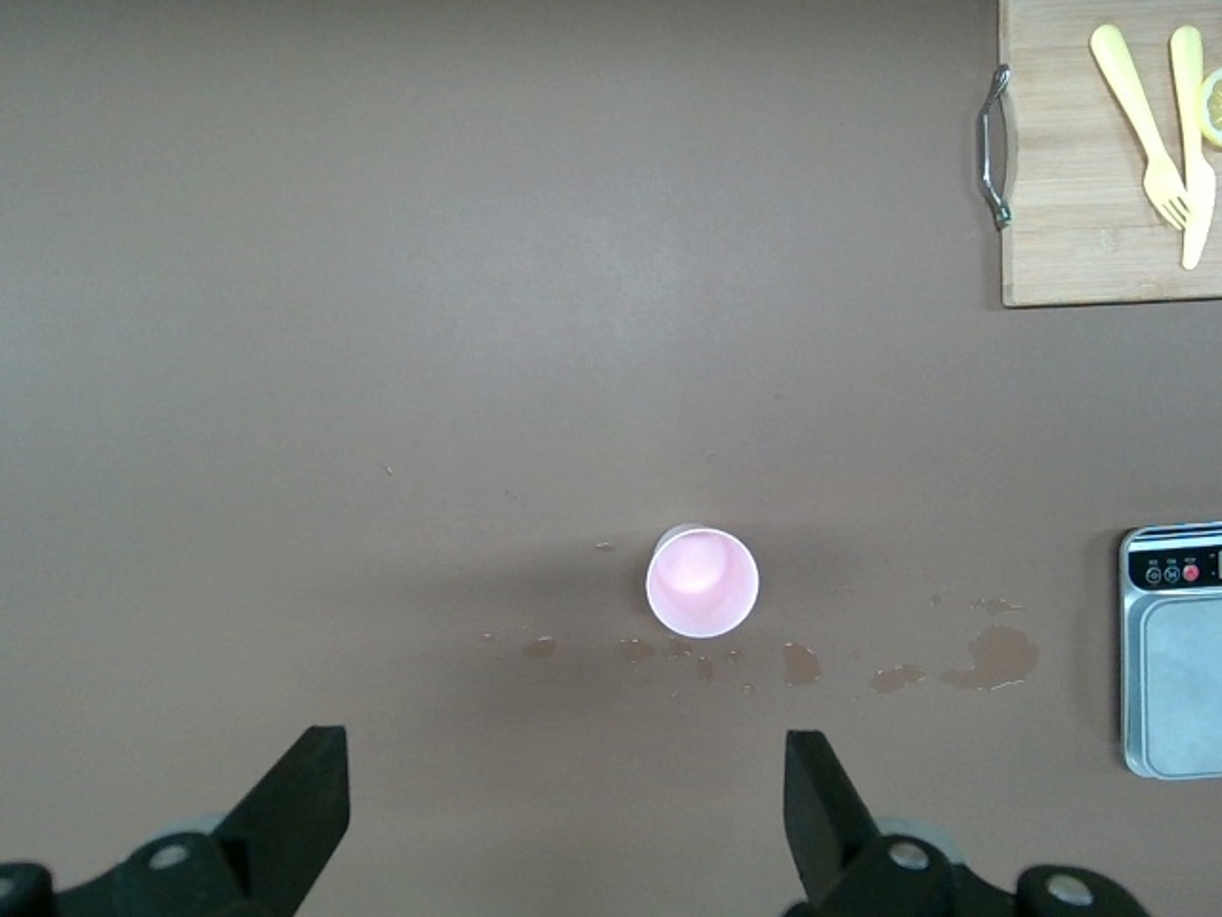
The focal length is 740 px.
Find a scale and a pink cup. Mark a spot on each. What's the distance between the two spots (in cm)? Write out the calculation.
Scale: pixel (1169, 562), depth ≈ 57.1 cm
Pink cup: pixel (701, 577), depth ≈ 58.1 cm
Gap in the image plane ≈ 36.4 cm
Depth gap = 58.1 - 57.1 = 1.0 cm
Total distance = sqrt(gap in the image plane^2 + depth gap^2) = sqrt(36.4^2 + 1.0^2) = 36.4 cm
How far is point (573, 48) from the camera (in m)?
0.548
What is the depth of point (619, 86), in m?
0.551
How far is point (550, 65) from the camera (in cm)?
54.9
